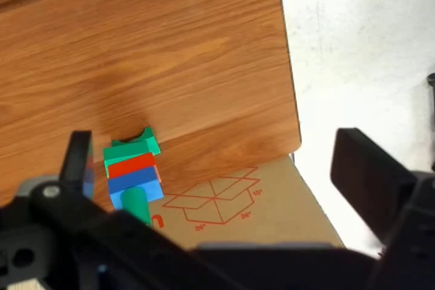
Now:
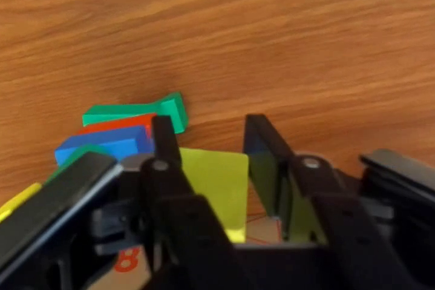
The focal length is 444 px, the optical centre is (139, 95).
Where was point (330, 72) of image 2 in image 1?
[235, 102]
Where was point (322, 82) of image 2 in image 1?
[231, 108]
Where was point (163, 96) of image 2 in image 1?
[142, 131]
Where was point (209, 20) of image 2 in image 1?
[166, 84]
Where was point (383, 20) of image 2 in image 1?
[261, 72]
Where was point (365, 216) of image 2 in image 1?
on the gripper
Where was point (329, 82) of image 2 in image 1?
[235, 108]
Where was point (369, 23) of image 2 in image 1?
[254, 75]
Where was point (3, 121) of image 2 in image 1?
[24, 165]
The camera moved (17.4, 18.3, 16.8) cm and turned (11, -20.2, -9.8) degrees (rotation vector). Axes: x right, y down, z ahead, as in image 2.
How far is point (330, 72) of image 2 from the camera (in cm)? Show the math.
In image 1: (235, 102)
Lens distortion: small
Corrected for the turn = (235, 102) rotated by (-11, 20.2, 9.8) degrees = (415, 232)
Shift in y = 232 − 72 = 160 px
Pixels from centre = 232 − 95 = 137 px
Depth = (focal length × move down − pixels from centre × move ahead) / shift = (444 × 18.3 − 137 × 16.8) / 160 = (8125.2 − 2301.6) / 160 = 5823.6 / 160 = 36.4 cm
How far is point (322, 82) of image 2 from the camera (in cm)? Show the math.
In image 1: (231, 108)
Lens distortion: small
Corrected for the turn = (231, 108) rotated by (-11, 20.2, 9.8) degrees = (408, 238)
Shift in y = 238 − 82 = 156 px
Pixels from centre = 238 − 95 = 143 px
Depth = (focal length × move down − pixels from centre × move ahead) / shift = (444 × 18.3 − 143 × 16.8) / 156 = (8125.2 − 2402.4) / 156 = 5722.8 / 156 = 36.7 cm
